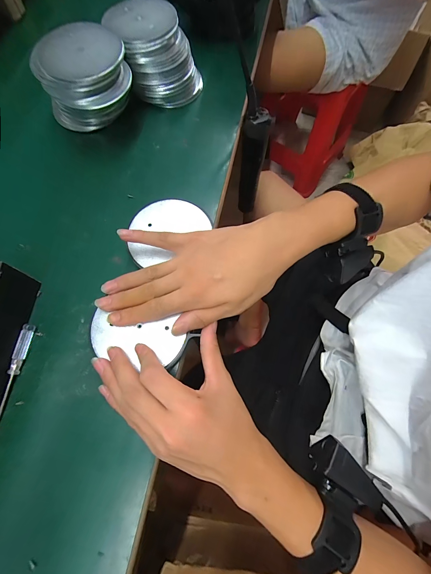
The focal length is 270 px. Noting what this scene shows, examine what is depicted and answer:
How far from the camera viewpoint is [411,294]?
11.31 inches

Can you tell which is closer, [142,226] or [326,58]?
[142,226]

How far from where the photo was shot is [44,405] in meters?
0.254

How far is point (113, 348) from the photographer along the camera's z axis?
10.06 inches

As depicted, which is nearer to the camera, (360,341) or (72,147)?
(360,341)

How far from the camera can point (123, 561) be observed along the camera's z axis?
0.216m

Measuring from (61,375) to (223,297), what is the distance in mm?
177

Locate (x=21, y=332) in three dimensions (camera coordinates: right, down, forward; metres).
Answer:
(-0.192, 0.045, 0.266)

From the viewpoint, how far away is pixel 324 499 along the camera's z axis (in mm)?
239

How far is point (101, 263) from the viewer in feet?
0.988

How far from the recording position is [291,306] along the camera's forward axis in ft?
1.486

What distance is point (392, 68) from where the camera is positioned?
3.112 ft

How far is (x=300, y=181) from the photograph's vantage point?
1.150m

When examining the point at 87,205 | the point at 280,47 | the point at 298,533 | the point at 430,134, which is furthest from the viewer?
the point at 430,134

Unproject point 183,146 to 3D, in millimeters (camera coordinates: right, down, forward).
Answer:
(-42, -188, 360)

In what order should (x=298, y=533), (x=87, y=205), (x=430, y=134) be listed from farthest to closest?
(x=430, y=134), (x=87, y=205), (x=298, y=533)

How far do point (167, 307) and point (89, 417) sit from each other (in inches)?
4.94

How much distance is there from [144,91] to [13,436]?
1.378 ft

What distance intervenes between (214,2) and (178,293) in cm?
40.6

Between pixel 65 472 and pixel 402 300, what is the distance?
372mm

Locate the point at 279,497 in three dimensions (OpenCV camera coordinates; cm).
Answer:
(5.3, 17.5, 22.3)

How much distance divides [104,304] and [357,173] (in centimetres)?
109.9

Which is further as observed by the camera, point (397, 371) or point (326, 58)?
point (326, 58)
